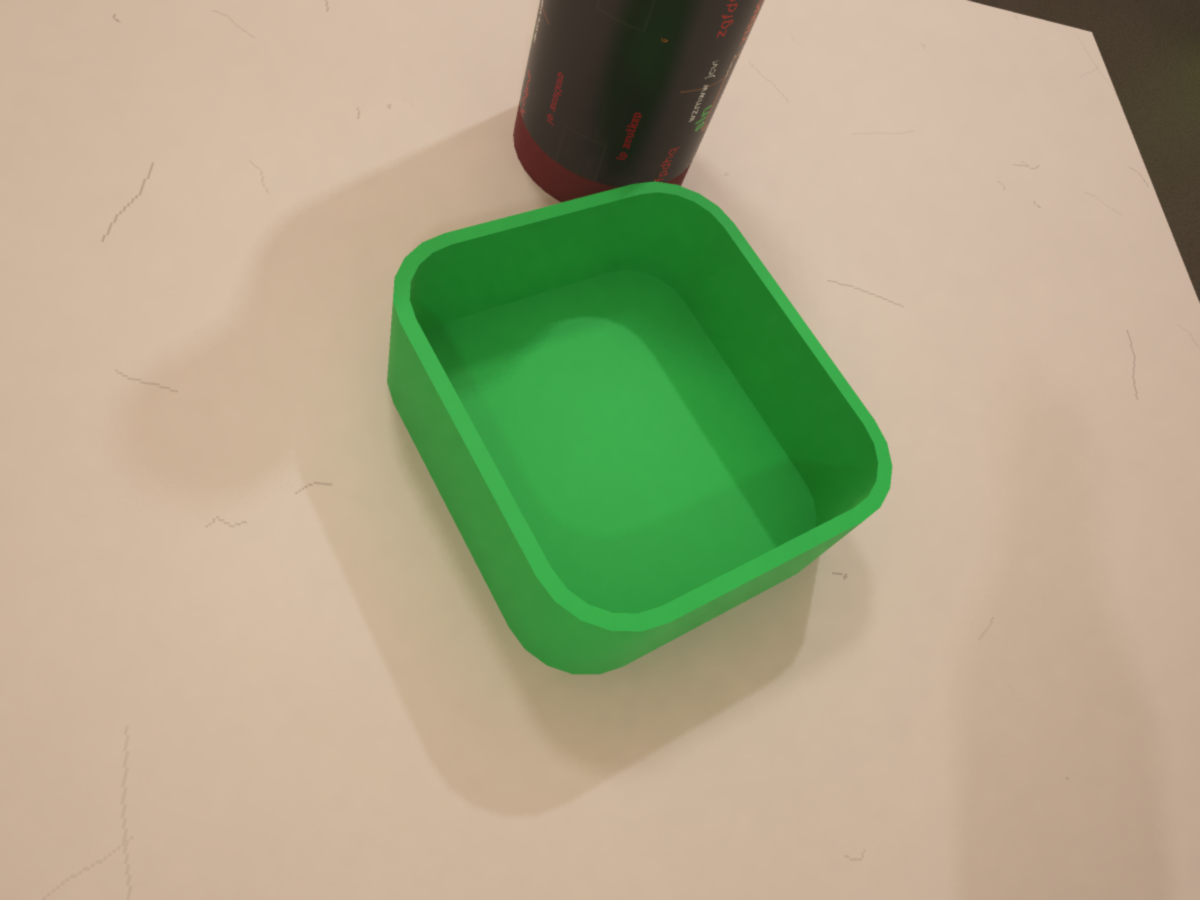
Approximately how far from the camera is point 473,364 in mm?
265

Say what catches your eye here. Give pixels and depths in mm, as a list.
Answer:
- tray (625,419): 269 mm

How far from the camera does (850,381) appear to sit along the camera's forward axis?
0.30 meters

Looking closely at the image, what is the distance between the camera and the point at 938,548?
279 mm

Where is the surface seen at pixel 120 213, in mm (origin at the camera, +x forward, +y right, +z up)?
(263, -142, 70)

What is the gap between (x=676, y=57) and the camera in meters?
0.25

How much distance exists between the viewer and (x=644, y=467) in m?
0.26

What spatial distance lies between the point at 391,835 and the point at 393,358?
119mm

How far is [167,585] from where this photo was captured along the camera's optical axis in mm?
218

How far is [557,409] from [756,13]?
0.422ft

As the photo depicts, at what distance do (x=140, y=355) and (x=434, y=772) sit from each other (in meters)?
0.14

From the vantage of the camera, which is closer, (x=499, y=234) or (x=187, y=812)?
(x=187, y=812)

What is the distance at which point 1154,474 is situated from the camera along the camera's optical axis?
317 millimetres

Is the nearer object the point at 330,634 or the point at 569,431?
the point at 330,634

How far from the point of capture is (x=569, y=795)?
0.22 meters

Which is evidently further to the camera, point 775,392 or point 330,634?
point 775,392

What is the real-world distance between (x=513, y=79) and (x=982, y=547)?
234 mm

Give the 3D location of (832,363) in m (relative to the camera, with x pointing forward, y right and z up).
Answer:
(0.251, 0.066, 0.024)
